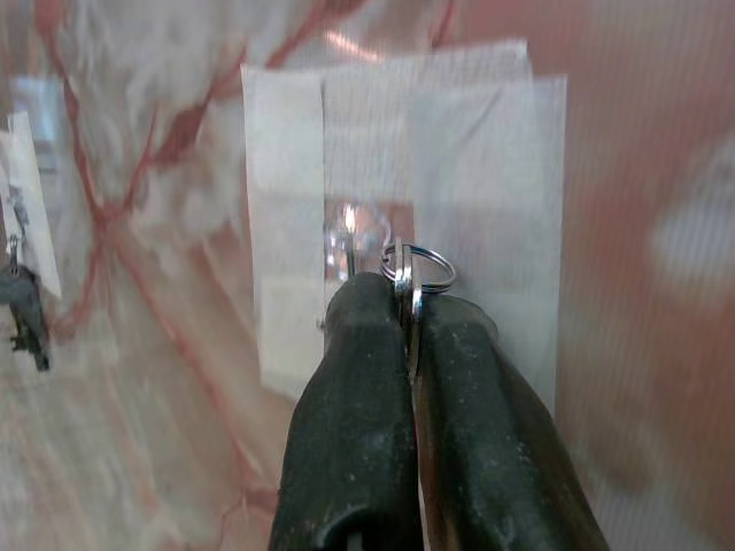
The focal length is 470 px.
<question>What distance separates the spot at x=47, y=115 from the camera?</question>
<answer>0.249 metres</answer>
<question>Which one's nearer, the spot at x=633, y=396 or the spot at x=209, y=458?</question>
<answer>The spot at x=633, y=396</answer>
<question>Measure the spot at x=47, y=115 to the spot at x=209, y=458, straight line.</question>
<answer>0.200 metres</answer>
